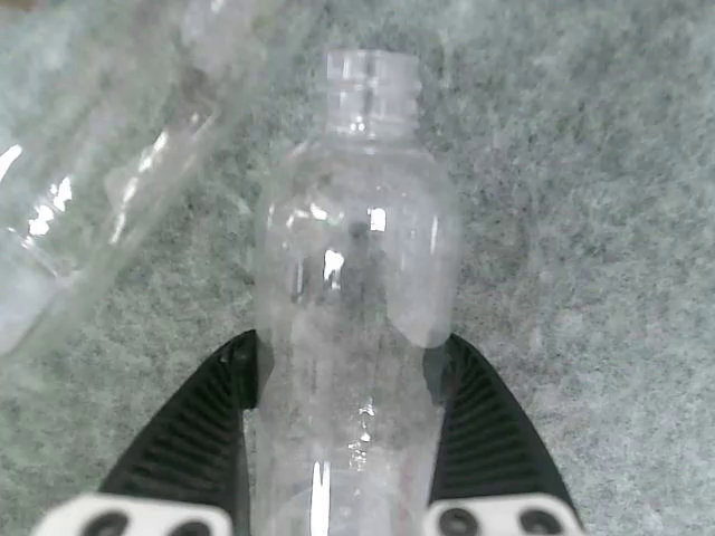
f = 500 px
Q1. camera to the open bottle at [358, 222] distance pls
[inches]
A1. 4.5 in

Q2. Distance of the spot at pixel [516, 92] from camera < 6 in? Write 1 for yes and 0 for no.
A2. 1

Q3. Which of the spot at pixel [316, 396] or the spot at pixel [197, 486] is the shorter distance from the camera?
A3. The spot at pixel [197, 486]

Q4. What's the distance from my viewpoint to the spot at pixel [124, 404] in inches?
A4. 5.3 in

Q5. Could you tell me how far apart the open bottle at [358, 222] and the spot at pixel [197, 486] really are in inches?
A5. 2.4 in

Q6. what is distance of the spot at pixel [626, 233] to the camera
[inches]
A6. 5.2 in

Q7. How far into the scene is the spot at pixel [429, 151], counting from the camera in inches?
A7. 4.6 in

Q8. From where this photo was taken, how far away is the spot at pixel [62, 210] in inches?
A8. 4.6 in

